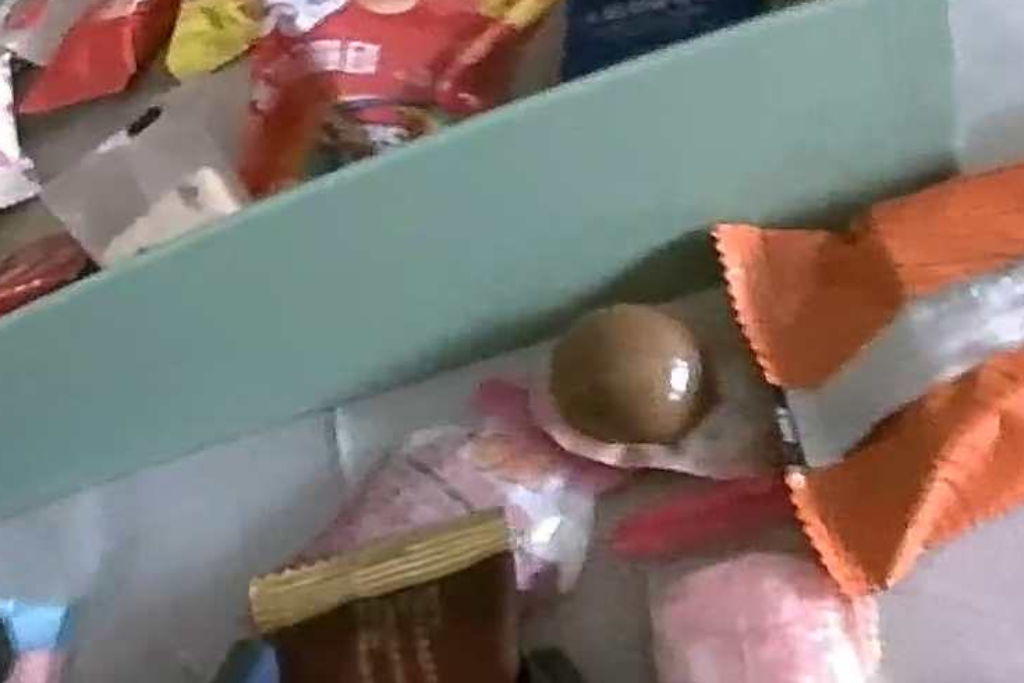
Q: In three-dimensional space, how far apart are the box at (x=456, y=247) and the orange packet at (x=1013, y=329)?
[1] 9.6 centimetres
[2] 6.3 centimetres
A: [1] 9.6 centimetres
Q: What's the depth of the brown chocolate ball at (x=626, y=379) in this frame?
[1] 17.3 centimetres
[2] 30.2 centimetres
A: [1] 17.3 centimetres
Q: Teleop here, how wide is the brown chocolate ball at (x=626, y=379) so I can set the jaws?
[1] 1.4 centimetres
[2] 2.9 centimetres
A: [2] 2.9 centimetres
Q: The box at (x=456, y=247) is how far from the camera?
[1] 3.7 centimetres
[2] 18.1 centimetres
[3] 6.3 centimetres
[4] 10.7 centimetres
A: [2] 18.1 centimetres
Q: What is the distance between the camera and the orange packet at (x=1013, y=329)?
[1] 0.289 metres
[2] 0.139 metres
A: [2] 0.139 metres
